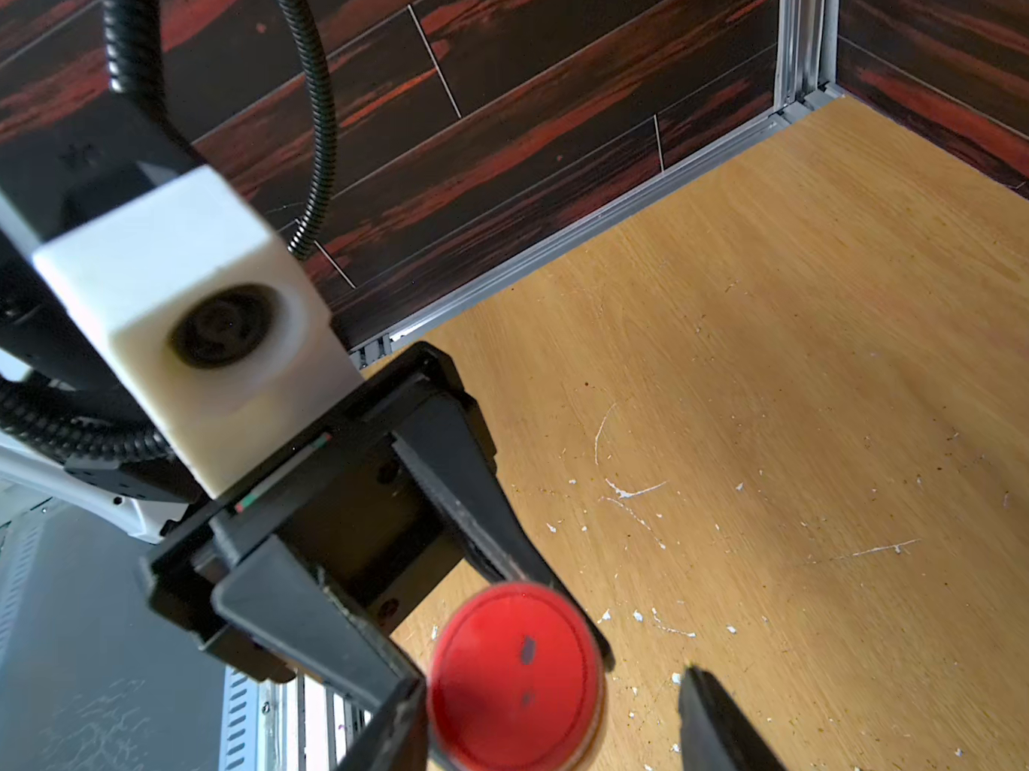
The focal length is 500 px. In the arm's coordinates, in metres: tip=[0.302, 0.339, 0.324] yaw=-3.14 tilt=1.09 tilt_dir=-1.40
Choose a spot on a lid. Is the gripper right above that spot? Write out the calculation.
Lid: at (514, 687)
Where the gripper would land: (545, 701)
Gap right in the image ~ -0.004 m
Gap up in the image ~ 0.002 m
Image right, in the arm's axes = (cos(yaw), sin(yaw)) = (cos(-3.14), sin(-3.14)) = (-1.000, -0.002)
Image up, in the arm's axes = (-sin(yaw), cos(yaw)) = (0.002, -1.000)
Move = gap right * image right + gap up * image up = -0.004 * (-1.000, -0.002) + 0.002 * (0.002, -1.000) = (0.004, -0.002) m
Goal = tip + move = (0.302, 0.339) + (0.004, -0.002) = (0.306, 0.337) m
Distance to move = sqrt(0.004**2 + (-0.002)**2) = 0.004 m
Lined up (within 0.02 m)? 0.004 < 0.02, so yes
